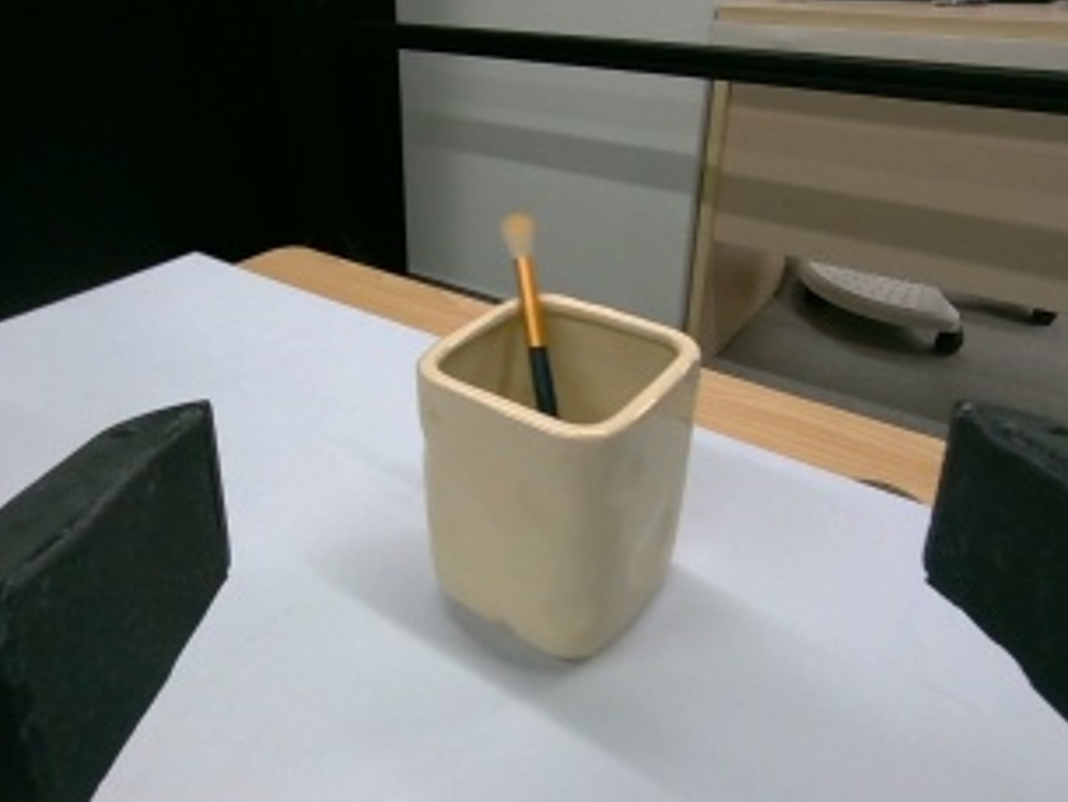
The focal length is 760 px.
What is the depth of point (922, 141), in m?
1.180
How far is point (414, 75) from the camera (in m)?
1.694
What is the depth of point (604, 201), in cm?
154.0
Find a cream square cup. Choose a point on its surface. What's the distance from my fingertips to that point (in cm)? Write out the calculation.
Where the fingertips would meet: at (569, 426), depth ≈ 11.2 cm
Cream square cup: at (551, 488), depth ≈ 23.3 cm
Forward = object depth − fingertip depth = 23.3 − 11.2 = 12.1 cm
Right of the fingertips ≈ 0.4 cm
Down from the fingertips ≈ 2.6 cm
Distance = √(forward² + right² + down²) = √(12.1² + 0.4² + 2.6²) = 12.4 cm
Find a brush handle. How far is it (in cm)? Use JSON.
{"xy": [544, 390], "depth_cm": 28.5}
